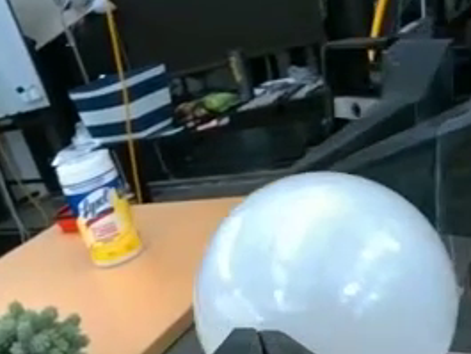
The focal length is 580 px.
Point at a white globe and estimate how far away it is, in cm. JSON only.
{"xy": [327, 264], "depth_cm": 11.2}
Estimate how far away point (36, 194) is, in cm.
461.1
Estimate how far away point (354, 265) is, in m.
0.112
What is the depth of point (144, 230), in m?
1.293
